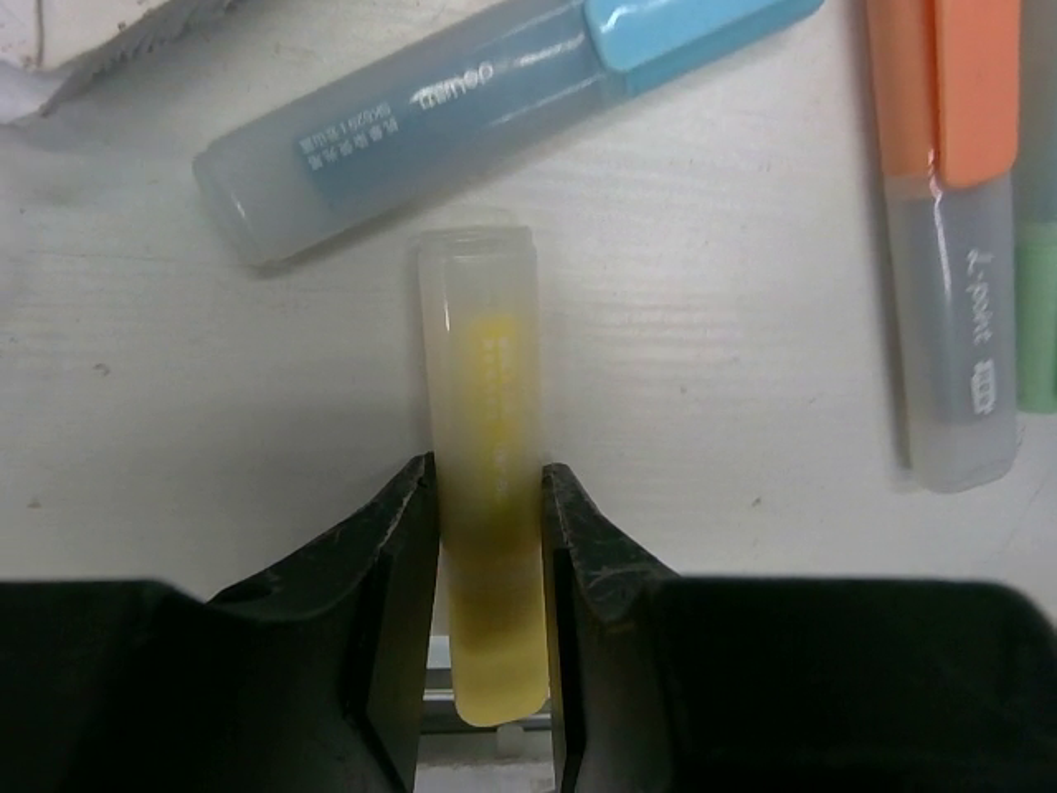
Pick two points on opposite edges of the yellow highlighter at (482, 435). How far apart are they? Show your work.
Physical span ≈ 11.3 cm
Opposite edges: (476, 228), (491, 725)
Span in the image = √((491 − 476)² + (725 − 228)²) = 497 px
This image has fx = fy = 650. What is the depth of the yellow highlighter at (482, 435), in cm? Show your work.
Depth = focal length × physical span ÷ span in the image = 650 × 11.3 ÷ 497 = 14.8 cm
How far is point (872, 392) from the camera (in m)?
0.15
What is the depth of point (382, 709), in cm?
8.7
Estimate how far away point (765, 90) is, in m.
0.13
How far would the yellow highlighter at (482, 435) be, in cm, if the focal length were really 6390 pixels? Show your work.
Depth = focal length × physical span ÷ span in the image = 6390 × 11.3 ÷ 497 = 145.3 cm
